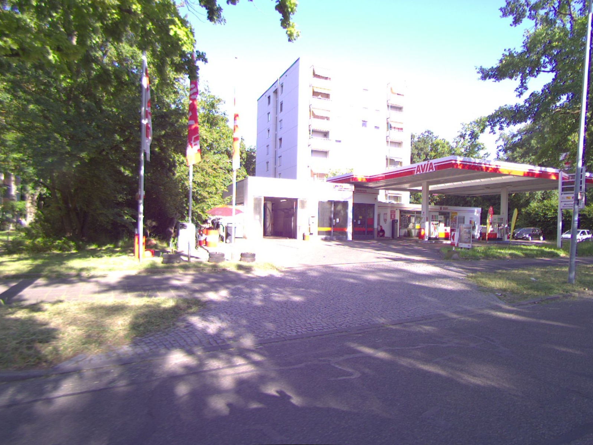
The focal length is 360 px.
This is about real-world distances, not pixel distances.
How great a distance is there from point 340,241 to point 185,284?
17.6m

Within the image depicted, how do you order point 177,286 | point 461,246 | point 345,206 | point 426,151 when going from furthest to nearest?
point 426,151 > point 345,206 > point 461,246 > point 177,286

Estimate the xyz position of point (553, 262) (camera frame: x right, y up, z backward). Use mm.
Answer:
(10947, -1649, -15398)

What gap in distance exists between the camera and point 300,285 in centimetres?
956

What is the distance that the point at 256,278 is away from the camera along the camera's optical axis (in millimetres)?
10219

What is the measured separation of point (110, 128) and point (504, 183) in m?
29.9

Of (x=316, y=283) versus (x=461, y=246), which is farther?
(x=461, y=246)

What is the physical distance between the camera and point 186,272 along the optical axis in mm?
10702

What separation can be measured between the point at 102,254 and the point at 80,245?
4812 millimetres

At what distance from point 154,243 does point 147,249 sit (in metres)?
3.64

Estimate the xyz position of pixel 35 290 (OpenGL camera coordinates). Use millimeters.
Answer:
(-5403, -1360, -7581)

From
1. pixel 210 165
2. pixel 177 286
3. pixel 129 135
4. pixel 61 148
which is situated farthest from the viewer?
pixel 210 165

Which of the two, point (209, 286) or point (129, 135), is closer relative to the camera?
point (209, 286)

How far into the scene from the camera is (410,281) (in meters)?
10.4

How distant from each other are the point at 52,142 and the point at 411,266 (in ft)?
41.5

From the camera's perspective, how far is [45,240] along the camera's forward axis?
15.5 metres

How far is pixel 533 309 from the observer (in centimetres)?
750

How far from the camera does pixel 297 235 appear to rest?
2794cm

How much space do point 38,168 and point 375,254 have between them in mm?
13532

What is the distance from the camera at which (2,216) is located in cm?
4293

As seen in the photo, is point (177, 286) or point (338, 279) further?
point (338, 279)

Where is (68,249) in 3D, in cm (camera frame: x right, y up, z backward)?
(-971, -109, -1563)

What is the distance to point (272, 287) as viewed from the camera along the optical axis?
9283mm
